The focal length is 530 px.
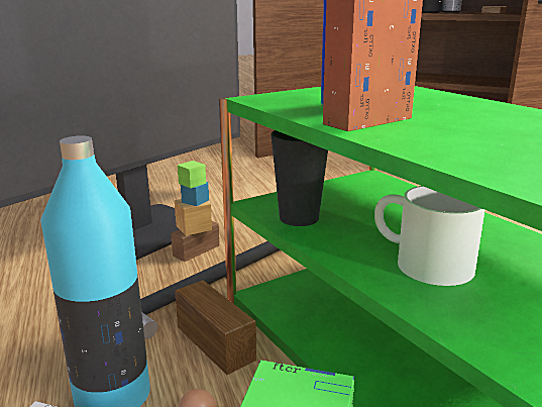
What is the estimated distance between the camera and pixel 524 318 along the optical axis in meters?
0.48

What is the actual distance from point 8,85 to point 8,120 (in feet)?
0.17

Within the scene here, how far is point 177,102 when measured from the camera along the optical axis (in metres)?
1.02

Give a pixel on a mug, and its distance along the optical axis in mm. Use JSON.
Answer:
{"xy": [434, 235], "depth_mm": 521}

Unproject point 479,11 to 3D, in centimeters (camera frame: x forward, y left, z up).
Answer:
(153.1, -60.6, 55.7)

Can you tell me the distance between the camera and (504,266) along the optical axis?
0.57 meters

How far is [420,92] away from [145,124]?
1.667 ft

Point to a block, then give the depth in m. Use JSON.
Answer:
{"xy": [194, 242], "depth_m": 0.937}

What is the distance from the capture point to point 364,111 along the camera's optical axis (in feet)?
1.74

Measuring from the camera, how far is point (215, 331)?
65.3cm

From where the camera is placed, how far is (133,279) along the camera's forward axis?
22.18 inches

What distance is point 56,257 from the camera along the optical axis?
51.9 cm

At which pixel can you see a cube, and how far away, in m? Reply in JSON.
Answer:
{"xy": [195, 194], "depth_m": 0.907}

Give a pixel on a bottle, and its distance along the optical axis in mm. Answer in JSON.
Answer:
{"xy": [96, 286], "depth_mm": 527}

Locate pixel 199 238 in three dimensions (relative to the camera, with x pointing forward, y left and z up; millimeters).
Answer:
(943, 128, -63)

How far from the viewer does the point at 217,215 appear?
3.683 ft
